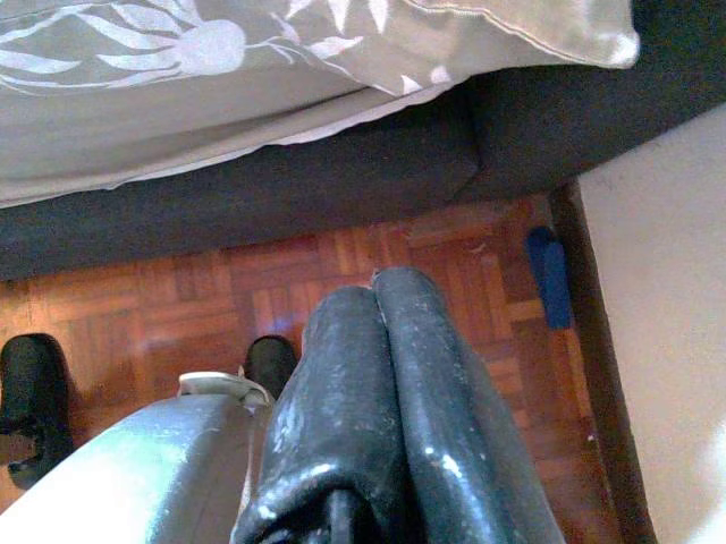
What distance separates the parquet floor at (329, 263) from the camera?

0.692 m

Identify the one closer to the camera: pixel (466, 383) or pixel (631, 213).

pixel (466, 383)

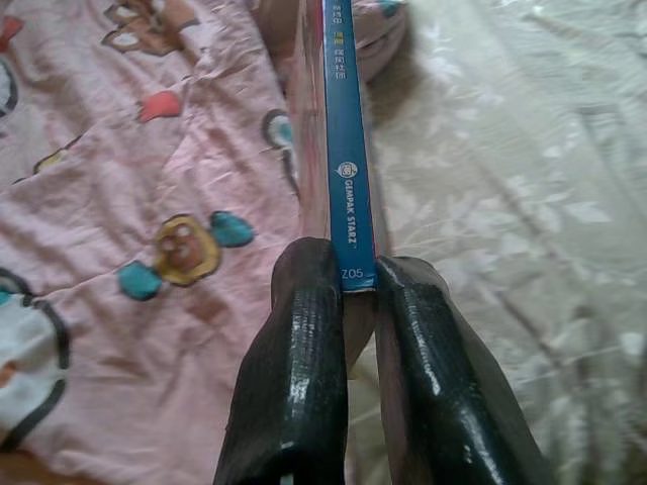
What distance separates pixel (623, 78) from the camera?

0.550 m

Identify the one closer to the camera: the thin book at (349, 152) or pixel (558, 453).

the thin book at (349, 152)

